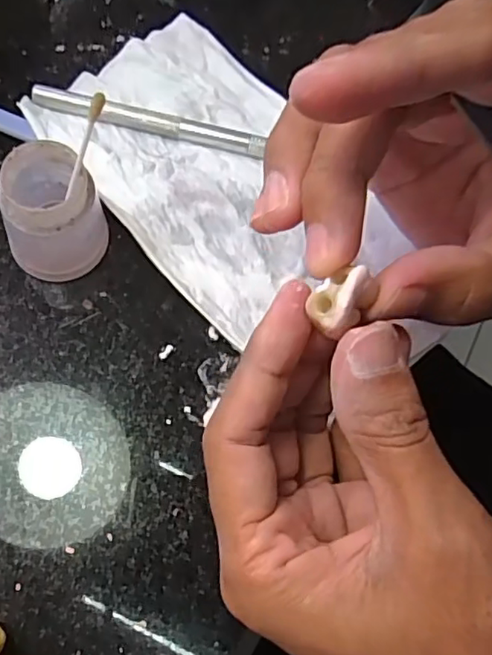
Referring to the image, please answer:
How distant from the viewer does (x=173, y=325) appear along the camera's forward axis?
22.9 centimetres

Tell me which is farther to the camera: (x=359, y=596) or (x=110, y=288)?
(x=110, y=288)

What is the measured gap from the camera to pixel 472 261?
16.0 centimetres

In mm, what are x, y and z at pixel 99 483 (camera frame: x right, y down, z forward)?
(-53, 57, 199)

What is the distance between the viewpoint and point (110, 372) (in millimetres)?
218

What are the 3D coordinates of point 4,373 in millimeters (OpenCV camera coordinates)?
(-93, 18, 211)

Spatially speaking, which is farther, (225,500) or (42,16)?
(42,16)

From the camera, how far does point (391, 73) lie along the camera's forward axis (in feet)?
0.418

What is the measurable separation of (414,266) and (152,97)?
0.166 m

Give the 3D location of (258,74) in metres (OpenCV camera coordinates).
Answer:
(0.002, -0.110, 0.284)

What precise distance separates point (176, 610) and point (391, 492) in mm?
90

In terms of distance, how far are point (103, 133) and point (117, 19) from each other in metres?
0.065

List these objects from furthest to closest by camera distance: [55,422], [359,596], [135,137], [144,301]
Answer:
[135,137] → [144,301] → [55,422] → [359,596]

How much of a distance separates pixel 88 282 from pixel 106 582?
11.7 centimetres

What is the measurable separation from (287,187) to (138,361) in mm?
94

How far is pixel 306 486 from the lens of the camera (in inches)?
7.15

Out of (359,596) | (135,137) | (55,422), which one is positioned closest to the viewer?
(359,596)

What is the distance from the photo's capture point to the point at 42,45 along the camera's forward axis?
0.910 feet

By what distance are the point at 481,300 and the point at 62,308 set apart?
0.482 ft

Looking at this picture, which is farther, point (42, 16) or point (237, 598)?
point (42, 16)

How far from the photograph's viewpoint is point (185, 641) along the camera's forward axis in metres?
0.181

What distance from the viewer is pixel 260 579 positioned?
0.144 meters

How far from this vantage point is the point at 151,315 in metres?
0.230
